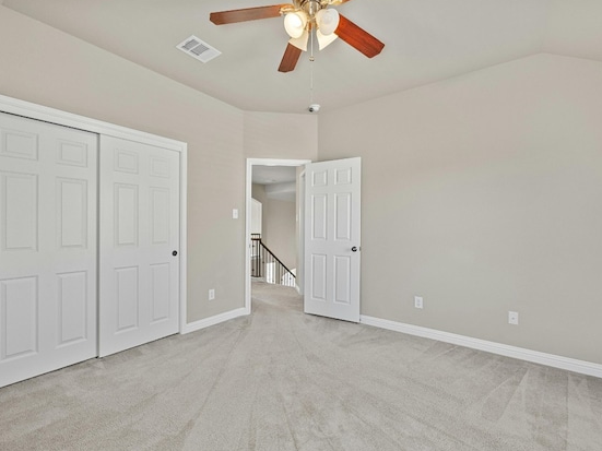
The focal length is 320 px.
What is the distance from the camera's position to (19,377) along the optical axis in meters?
2.35

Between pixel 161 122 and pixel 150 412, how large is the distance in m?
2.65

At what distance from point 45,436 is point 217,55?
302 cm

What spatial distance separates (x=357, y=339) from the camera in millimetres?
3468

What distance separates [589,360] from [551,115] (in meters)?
2.09

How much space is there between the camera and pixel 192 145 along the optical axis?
11.9 ft

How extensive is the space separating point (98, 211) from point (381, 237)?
9.78 ft

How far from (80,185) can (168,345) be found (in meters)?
1.71

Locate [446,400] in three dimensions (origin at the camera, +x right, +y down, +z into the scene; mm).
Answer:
(1005, 1215, 2285)

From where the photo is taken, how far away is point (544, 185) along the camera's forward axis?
2925 mm

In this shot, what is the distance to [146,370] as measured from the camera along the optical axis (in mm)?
2624

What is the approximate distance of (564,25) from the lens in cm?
243

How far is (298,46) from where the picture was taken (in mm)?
2089

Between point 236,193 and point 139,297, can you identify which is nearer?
point 139,297

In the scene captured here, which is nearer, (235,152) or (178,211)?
(178,211)

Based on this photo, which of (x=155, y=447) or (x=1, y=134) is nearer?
(x=155, y=447)

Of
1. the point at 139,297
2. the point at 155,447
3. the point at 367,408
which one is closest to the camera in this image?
the point at 155,447

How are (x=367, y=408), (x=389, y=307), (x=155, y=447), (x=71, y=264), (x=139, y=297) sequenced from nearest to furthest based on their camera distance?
(x=155, y=447), (x=367, y=408), (x=71, y=264), (x=139, y=297), (x=389, y=307)

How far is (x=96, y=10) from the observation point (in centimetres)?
228

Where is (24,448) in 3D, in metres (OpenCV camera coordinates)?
(-1.50, 1.21, 1.70)

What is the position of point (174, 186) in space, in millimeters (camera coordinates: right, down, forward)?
(-1378, -426, 3451)

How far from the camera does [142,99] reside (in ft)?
10.3

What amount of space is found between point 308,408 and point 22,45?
332 cm
